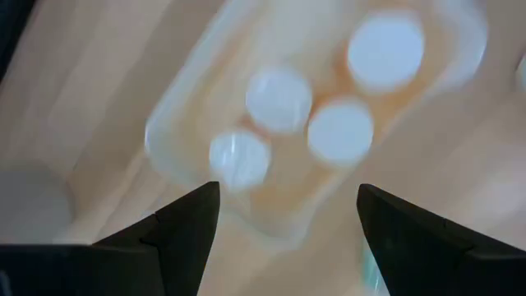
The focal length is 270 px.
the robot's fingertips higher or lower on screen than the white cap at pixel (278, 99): lower
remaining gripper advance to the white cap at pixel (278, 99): 8 cm
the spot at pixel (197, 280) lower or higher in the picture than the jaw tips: lower
